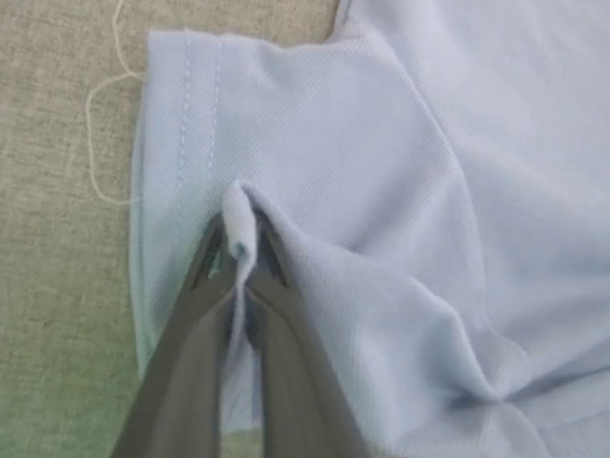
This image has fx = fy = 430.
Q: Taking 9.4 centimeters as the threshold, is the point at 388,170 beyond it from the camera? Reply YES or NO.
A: YES
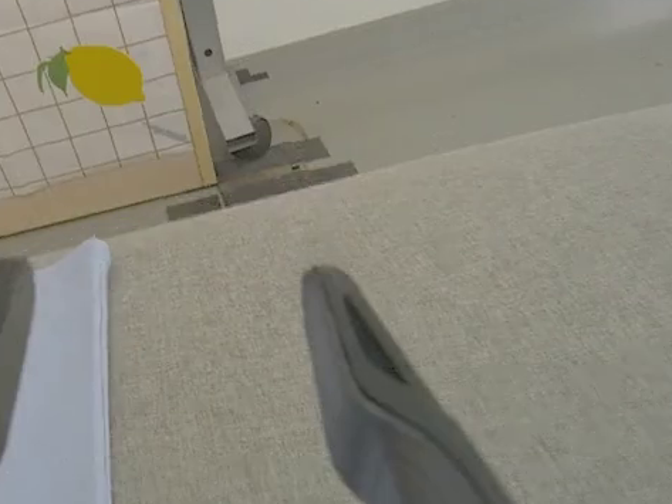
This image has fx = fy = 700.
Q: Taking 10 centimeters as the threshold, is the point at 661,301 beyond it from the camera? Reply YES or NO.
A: YES
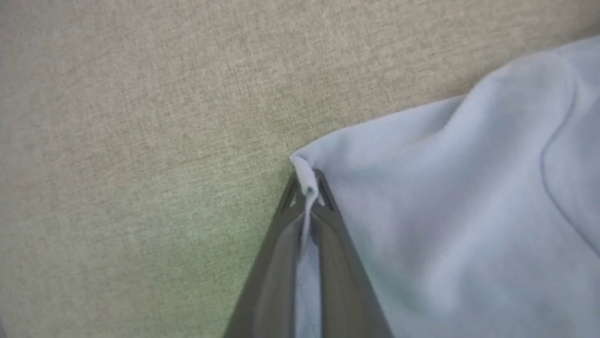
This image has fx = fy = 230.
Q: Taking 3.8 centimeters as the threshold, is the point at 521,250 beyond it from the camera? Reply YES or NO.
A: YES
